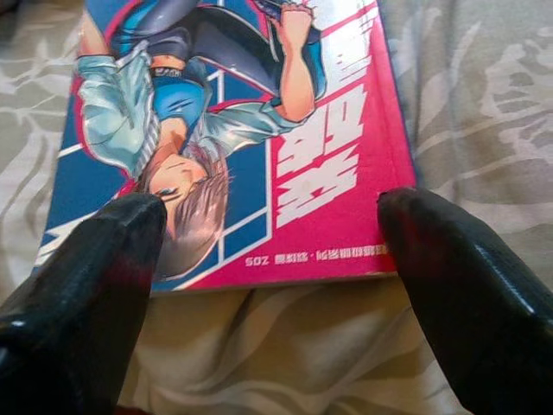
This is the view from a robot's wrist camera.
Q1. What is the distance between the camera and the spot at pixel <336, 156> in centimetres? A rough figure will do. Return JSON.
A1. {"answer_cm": 11}

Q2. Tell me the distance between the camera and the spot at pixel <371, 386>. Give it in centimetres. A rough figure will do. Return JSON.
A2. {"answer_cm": 11}

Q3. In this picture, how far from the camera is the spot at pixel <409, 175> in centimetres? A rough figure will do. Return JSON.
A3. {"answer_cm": 10}

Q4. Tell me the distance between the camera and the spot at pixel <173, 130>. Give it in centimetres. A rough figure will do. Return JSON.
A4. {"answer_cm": 13}

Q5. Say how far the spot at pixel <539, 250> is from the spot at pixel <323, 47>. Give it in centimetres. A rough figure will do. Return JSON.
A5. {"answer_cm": 10}

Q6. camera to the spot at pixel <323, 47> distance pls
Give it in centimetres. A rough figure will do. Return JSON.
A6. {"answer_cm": 13}

